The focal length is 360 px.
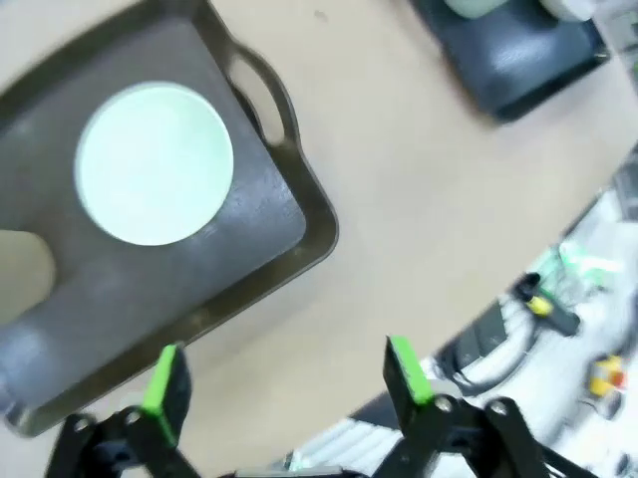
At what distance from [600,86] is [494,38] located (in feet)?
0.85

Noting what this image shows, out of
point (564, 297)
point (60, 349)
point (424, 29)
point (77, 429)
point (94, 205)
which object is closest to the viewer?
point (77, 429)

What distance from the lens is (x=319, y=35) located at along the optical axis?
1.012ft

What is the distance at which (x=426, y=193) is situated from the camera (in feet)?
1.13

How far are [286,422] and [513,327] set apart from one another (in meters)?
0.45

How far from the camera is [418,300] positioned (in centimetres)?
34.9

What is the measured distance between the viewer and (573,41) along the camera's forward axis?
1.281 ft

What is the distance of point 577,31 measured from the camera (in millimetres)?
394

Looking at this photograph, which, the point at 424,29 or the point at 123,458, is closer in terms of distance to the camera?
the point at 123,458

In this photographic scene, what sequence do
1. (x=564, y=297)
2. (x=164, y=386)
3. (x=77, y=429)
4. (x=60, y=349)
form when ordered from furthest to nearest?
(x=564, y=297), (x=60, y=349), (x=164, y=386), (x=77, y=429)

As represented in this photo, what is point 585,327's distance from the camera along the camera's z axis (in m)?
0.60

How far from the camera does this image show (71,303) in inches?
10.63

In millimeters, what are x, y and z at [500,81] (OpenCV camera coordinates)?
(223, -196, 355)

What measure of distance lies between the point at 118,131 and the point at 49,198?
4.18 inches

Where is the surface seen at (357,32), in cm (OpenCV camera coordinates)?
(4.6, -21.5, 31.6)

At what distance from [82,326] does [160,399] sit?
23.7 centimetres

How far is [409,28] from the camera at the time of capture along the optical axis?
12.94 inches

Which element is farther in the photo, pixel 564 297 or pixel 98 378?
pixel 564 297

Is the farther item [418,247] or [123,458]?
[418,247]

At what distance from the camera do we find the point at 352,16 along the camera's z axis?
1.031ft

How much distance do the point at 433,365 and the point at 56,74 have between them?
1.996 feet

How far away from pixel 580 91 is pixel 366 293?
0.45 metres

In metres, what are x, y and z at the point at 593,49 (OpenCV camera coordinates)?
(0.473, -0.332, 0.403)
